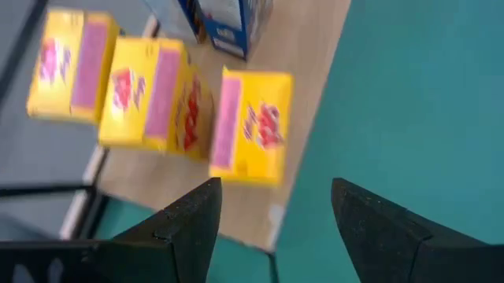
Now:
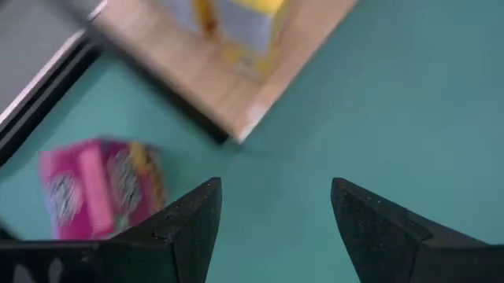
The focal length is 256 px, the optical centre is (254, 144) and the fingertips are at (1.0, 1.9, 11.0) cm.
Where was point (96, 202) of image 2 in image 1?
out of view
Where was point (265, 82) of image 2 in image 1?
[274, 184]
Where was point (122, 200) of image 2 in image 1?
out of view
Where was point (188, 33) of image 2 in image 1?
[187, 163]
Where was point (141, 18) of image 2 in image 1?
[139, 165]
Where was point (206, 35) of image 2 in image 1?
[204, 161]
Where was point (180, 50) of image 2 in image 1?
[183, 181]
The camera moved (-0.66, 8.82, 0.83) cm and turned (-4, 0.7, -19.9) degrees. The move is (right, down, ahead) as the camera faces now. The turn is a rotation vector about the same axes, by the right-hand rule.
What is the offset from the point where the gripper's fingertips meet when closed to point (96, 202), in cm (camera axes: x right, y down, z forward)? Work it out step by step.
Match in image 1: out of view, so can't triangulate
Depth by eye ≈ 17.1 cm
Right of the camera = (x - centre x) * depth / focal length = (96 - 254) * 17.1 / 256 = -10.6 cm
Down from the camera = (y - centre y) * depth / focal length = (202 - 144) * 17.1 / 256 = 3.9 cm
From the fingertips = (right, down, depth) - fingertips = (-10.6, 3.9, 17.1) - (1.0, 1.9, 11.0) = (-11.6, 2.0, 6.1) cm
Between the fingers? no
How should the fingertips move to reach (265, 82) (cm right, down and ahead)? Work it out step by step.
Match in image 1: (274, 184)
Lens distortion: small
Corrected for the turn = (274, 184) rotated by (4, -0.7, 19.9) degrees = (259, 170)
Disparity in y = 170 - 82 = 88 px
Pixels from centre = 170 - 144 = 26 px
Depth = (focal length * move down - pixels from centre * move ahead) / disparity = (256 * 8.82 - 26 * 0.83) / 88 = (2257.92 - 21.58) / 88 = 2236.34 / 88 = 25.4 cm
Right of the camera = (x - centre x) * depth / focal length = (265 - 254) * 25.4 / 256 = 1.1 cm
Down from the camera = (y - centre y) * depth / focal length = (82 - 144) * 25.4 / 256 = -6.2 cm
From the fingertips = (right, down, depth) - fingertips = (1.1, -6.2, 25.4) - (1.0, 1.9, 11.0) = (0.1, -8.1, 14.4) cm
Between the fingers? no
